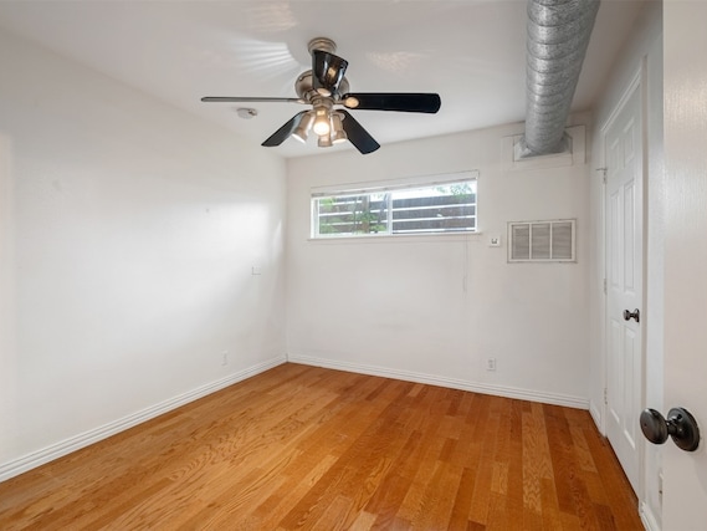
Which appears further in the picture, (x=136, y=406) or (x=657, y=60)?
(x=136, y=406)

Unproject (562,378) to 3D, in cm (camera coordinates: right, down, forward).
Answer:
(180, 98, 304)

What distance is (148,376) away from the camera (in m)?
2.66

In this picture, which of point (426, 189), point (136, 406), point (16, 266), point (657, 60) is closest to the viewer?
point (657, 60)

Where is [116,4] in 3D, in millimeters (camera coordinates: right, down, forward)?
(-1221, -1340, 1705)

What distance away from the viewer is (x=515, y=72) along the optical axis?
7.76ft

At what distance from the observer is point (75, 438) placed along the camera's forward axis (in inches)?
86.1

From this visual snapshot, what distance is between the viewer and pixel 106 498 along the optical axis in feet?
5.75

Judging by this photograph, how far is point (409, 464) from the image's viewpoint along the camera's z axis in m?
2.12

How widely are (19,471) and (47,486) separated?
283 millimetres

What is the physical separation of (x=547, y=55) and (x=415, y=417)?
251cm

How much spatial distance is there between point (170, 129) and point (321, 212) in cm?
184

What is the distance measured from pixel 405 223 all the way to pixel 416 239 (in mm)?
263

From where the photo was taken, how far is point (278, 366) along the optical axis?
13.2ft

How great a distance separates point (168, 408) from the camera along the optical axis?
2796 mm

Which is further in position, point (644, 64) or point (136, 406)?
point (136, 406)

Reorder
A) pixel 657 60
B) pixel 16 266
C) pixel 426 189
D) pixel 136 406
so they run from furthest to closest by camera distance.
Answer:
pixel 426 189
pixel 136 406
pixel 16 266
pixel 657 60

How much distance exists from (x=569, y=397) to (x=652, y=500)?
1.47 metres

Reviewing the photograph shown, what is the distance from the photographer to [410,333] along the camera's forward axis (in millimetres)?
3601

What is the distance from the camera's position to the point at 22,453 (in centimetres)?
196

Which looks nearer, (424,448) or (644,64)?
(644,64)

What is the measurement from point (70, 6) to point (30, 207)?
1.13m

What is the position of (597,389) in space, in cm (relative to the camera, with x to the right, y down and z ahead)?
(184, 94, 267)
